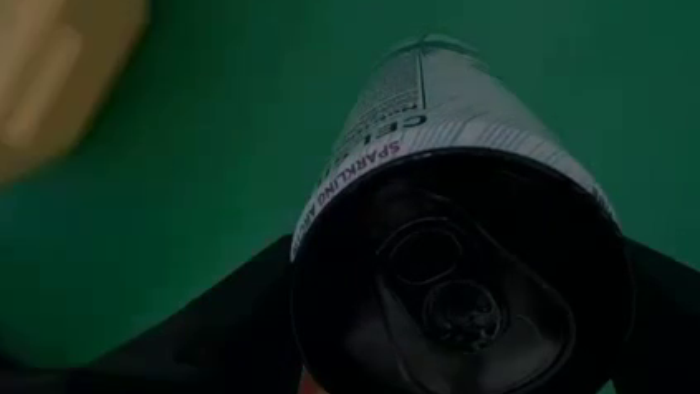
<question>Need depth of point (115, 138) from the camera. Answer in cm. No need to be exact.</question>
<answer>33 cm</answer>
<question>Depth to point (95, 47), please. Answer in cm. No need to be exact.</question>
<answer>28 cm</answer>
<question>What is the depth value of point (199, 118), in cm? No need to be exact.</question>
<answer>33 cm</answer>
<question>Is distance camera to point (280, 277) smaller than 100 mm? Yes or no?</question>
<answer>yes</answer>
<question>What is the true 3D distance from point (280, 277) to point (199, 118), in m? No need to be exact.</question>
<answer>0.26 m</answer>
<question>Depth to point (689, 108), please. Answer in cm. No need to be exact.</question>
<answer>31 cm</answer>
